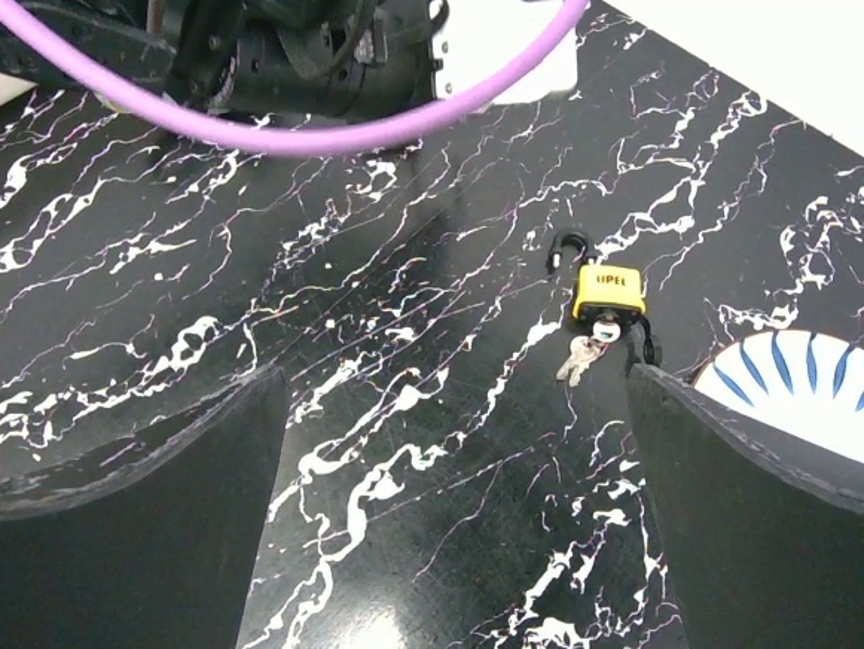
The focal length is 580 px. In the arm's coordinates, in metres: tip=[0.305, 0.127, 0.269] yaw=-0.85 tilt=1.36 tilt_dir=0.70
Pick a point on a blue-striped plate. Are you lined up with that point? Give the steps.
Blue-striped plate: at (814, 387)
Spot straight below the gripper: (434, 516)
Error right in the image: about 0.274 m
Error up in the image: about 0.088 m
Image right, in the arm's axes = (cos(yaw), sin(yaw)) = (cos(-0.85), sin(-0.85)) = (0.660, -0.751)
Image up, in the arm's axes = (-sin(yaw), cos(yaw)) = (0.751, 0.660)
Move = error right * image right + error up * image up = 0.274 * (0.660, -0.751) + 0.088 * (0.751, 0.660) = (0.247, -0.148) m
Goal = tip + move = (0.305, 0.127) + (0.247, -0.148) = (0.552, -0.021) m
Distance to move = sqrt(0.247^2 + (-0.148)^2) = 0.288 m
Lined up (within 0.02 m)? 0.288 >= 0.02, so no
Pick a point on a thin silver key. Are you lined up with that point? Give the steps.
Thin silver key: at (586, 350)
Spot straight below the gripper: (434, 516)
Error right in the image: about 0.110 m
Error up in the image: about 0.116 m
Image right, in the arm's axes = (cos(yaw), sin(yaw)) = (cos(-0.85), sin(-0.85)) = (0.660, -0.751)
Image up, in the arm's axes = (-sin(yaw), cos(yaw)) = (0.751, 0.660)
Move = error right * image right + error up * image up = 0.110 * (0.660, -0.751) + 0.116 * (0.751, 0.660) = (0.160, -0.006) m
Goal = tip + move = (0.305, 0.127) + (0.160, -0.006) = (0.465, 0.121) m
Distance to move = sqrt(0.160^2 + (-0.006)^2) = 0.160 m
Lined up (within 0.02 m)? 0.160 >= 0.02, so no
